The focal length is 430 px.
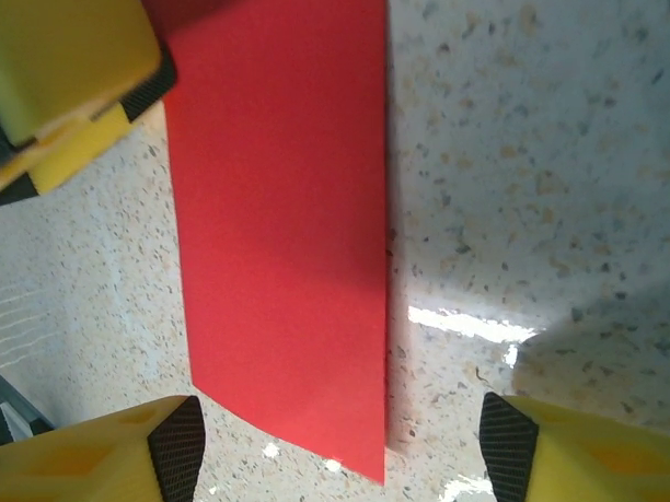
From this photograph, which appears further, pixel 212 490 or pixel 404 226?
pixel 212 490

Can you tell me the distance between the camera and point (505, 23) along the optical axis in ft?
0.26

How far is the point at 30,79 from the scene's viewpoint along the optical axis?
0.238 ft

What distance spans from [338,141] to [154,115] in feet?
0.29

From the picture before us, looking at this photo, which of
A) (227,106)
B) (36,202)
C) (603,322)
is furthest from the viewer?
(36,202)

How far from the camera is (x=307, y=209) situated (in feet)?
0.40

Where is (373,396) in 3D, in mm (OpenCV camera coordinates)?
(11, 43, 126)

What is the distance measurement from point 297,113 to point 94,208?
15.3 centimetres

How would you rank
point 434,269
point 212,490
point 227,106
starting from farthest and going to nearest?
point 212,490 > point 227,106 > point 434,269

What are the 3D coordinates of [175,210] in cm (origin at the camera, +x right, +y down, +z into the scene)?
(-6.2, -1.6, 16.7)

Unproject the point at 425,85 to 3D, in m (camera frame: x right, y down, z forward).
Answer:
(0.019, -0.035, 0.092)

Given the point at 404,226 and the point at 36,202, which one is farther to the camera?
the point at 36,202

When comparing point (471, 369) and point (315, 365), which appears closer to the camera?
point (471, 369)

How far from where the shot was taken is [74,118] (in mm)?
84

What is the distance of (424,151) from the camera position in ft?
0.32

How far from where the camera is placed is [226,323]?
16.5cm

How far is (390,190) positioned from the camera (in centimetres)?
10.5

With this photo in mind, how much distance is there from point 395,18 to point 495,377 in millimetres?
84

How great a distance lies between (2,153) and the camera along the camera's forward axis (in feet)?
0.24

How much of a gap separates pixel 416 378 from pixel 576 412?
4.4cm

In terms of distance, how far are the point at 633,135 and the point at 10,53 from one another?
10.4 centimetres

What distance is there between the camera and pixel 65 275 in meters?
0.28

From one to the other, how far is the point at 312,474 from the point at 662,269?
5.35 inches
